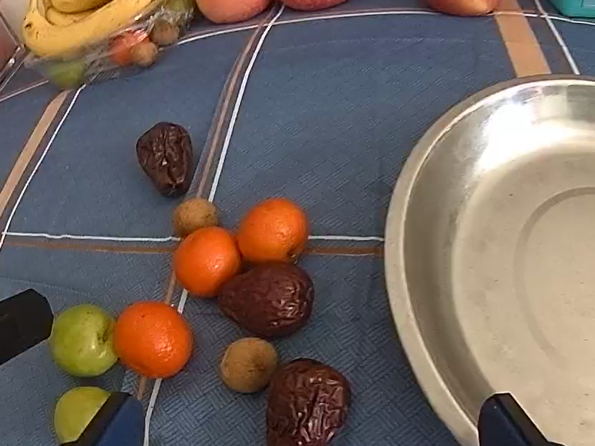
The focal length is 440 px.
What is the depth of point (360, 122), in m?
0.259
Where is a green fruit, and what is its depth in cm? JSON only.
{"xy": [80, 332], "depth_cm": 19.9}
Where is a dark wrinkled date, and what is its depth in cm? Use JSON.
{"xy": [164, 150], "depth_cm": 26.2}
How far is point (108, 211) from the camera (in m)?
0.281
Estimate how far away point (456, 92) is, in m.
0.248
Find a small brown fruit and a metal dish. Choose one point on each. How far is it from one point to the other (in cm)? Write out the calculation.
Small brown fruit: pixel (247, 364), depth ≈ 18.8 cm
Metal dish: pixel (586, 257), depth ≈ 18.9 cm
Gap in the image plane ≈ 17.3 cm
Depth gap = 18.9 − 18.8 = 0.1 cm
Distance = √(gap in the image plane² + depth gap²) = √(17.3² + 0.1²) = 17.3 cm
